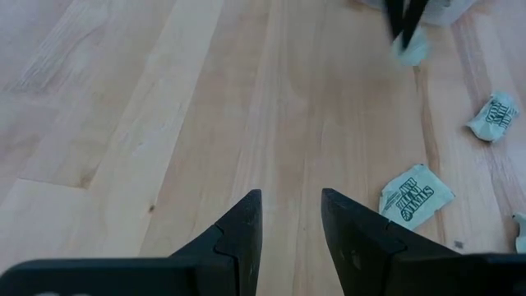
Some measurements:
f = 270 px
[request] quick check: the green packet at 415,194 left or right of the tool tip
[reply] Right
[request] In the direction the gripper is pointing, how far off is the green packet at 415,194?
[reply] 2.5 in
